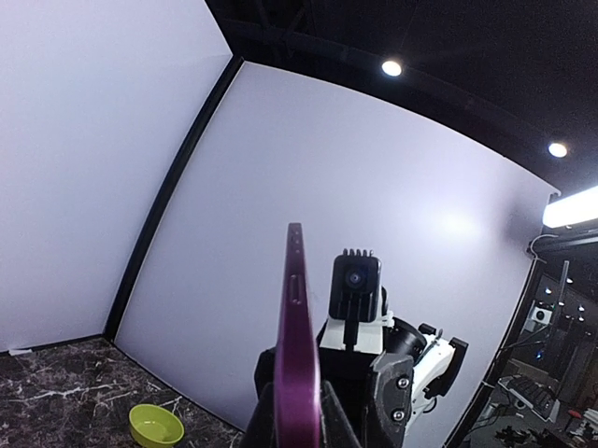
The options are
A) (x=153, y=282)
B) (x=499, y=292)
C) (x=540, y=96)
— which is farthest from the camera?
(x=540, y=96)

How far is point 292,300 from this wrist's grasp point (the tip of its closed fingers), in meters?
0.032

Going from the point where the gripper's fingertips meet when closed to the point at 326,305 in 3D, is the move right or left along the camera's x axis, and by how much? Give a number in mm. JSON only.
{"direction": "right", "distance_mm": 84}

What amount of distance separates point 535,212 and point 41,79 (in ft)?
3.753

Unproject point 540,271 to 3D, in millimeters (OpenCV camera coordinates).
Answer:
(646, 119, 651)

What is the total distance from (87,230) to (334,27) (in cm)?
256.4

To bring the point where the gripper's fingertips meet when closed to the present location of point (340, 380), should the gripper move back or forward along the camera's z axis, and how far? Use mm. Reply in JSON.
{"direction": "forward", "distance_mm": 110}

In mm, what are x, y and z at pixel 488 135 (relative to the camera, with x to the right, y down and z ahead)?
(1747, -794, 2401)

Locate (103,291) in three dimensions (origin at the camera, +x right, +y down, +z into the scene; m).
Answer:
(-0.525, 0.186, 0.780)

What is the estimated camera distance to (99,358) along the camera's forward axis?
2.212 ft

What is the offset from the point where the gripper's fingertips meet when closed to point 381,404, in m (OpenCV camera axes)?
(0.052, 0.054, 0.074)

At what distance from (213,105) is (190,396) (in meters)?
0.847

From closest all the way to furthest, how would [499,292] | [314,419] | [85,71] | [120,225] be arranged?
1. [314,419]
2. [85,71]
3. [499,292]
4. [120,225]

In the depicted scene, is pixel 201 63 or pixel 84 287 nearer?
pixel 84 287

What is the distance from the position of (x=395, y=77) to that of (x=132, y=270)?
2.419m

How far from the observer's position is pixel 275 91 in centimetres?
88.3

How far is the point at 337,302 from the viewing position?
23.7 cm

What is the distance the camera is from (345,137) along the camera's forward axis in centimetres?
81.9

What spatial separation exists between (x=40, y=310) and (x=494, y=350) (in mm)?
1110

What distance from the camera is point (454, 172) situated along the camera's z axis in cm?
75.1

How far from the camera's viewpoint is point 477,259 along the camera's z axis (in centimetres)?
70.9

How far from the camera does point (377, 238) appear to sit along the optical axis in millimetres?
765

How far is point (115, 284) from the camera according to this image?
829 millimetres

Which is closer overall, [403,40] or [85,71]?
[85,71]

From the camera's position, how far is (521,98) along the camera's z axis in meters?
1.890

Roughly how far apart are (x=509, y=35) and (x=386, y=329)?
2273 millimetres

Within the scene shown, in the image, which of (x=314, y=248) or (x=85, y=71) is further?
(x=314, y=248)
